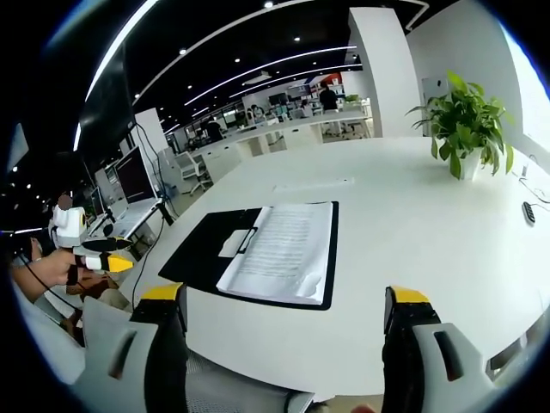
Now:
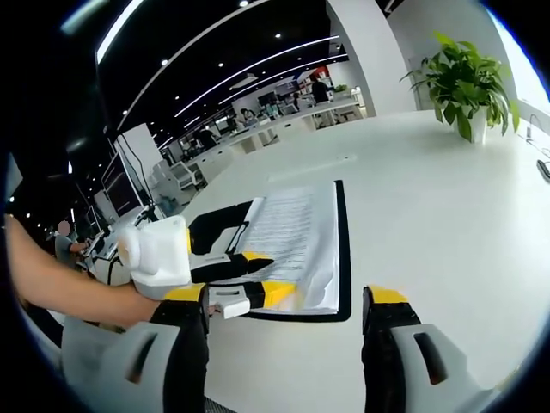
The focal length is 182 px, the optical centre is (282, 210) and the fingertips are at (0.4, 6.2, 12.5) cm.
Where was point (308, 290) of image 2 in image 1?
[300, 286]
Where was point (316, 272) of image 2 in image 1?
[309, 273]
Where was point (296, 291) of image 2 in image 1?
[292, 285]
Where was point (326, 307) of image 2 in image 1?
[313, 299]
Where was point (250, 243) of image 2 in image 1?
[258, 245]
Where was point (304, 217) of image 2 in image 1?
[304, 230]
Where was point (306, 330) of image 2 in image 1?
[295, 314]
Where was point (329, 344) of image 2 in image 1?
[312, 325]
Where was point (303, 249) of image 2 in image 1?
[300, 256]
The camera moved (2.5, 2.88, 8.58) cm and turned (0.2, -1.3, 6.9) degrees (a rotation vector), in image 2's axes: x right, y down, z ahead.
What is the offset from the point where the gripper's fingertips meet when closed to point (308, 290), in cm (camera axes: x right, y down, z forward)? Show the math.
Match in image 1: (300, 286)
Lens distortion: small
Corrected for the turn = (300, 286) rotated by (-0.2, 1.3, -6.9) degrees = (313, 284)
Shift in y = 284 - 290 = -6 px, too small to triangulate
Depth ≈ 20.0 cm
Right of the camera ≈ 3.1 cm
Down from the camera ≈ 9.6 cm
Offset = (right, down, depth) - fingertips = (3.1, 9.6, 20.0) - (0.4, 6.2, 12.5) = (2.7, 3.4, 7.5) cm
Would closing now pinch that exact spot? no
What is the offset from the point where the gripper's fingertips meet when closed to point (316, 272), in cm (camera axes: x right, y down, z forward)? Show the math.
Match in image 1: (309, 273)
Lens distortion: small
Corrected for the turn = (309, 273) rotated by (-0.2, 1.3, -6.9) degrees = (321, 270)
Shift in x = 321 - 316 = 5 px, too small to triangulate
Depth ≈ 21.9 cm
Right of the camera ≈ 4.4 cm
Down from the camera ≈ 7.9 cm
Offset = (right, down, depth) - fingertips = (4.4, 7.9, 21.9) - (0.4, 6.2, 12.5) = (4.0, 1.7, 9.4) cm
Would closing now pinch that exact spot? no
